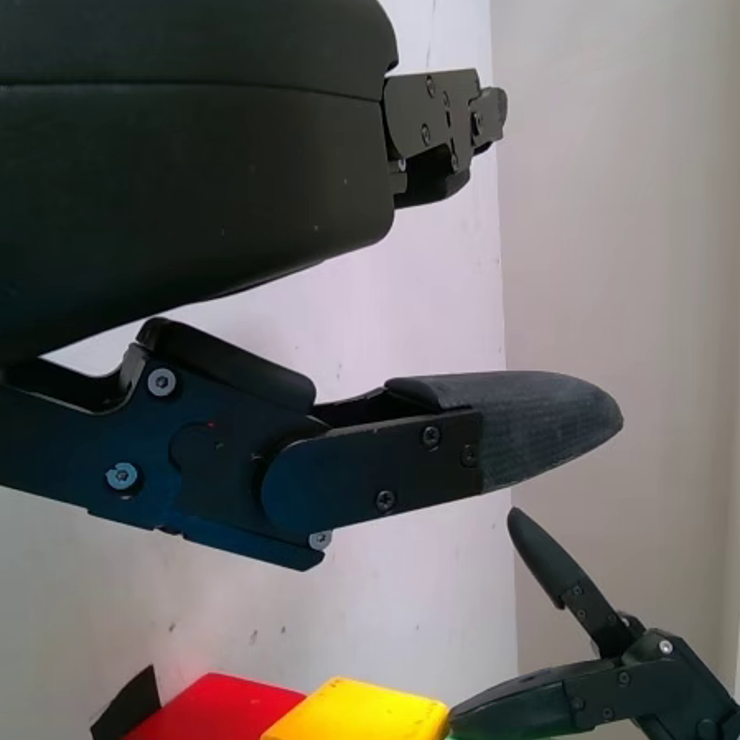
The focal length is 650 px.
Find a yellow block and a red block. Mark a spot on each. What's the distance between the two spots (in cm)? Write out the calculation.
Yellow block: at (351, 730), depth ~ 19.1 cm
Red block: at (201, 737), depth ~ 19.9 cm
Offset in the image plane ~ 4.7 cm
Depth offset = 19.9 - 19.1 = 0.8 cm
Total distance = sqrt(offset in the image plane**2 + depth offset**2) = sqrt(4.7**2 + 0.8**2) = 4.8 cm
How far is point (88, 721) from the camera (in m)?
0.191
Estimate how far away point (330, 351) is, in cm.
31.0
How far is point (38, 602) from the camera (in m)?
0.176
